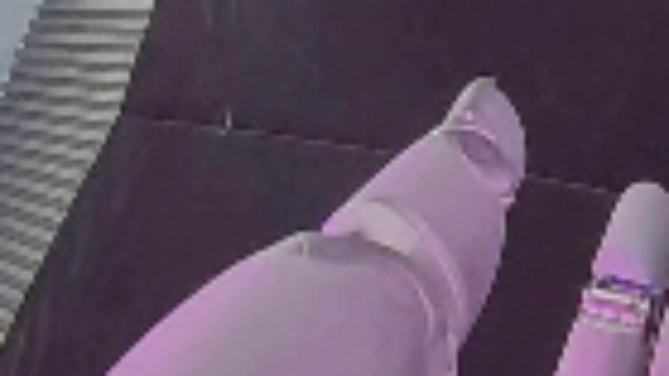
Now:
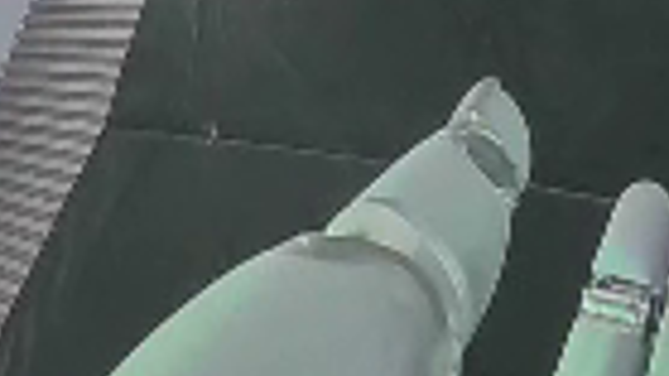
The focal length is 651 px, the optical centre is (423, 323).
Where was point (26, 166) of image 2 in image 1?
[39, 152]
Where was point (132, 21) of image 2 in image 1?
[146, 10]
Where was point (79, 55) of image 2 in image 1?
[93, 43]
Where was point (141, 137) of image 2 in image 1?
[157, 125]
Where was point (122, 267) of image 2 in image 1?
[138, 255]
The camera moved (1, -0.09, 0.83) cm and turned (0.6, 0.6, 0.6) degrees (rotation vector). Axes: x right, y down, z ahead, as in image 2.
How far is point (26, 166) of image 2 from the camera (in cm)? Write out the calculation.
Same point in image 1: (39, 152)
Lens distortion: too large to triangulate
Depth by eye ≈ 112.0 cm
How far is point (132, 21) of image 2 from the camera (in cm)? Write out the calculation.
Same point in image 1: (146, 10)
Lens distortion: too large to triangulate
Depth by eye ≈ 111.7 cm
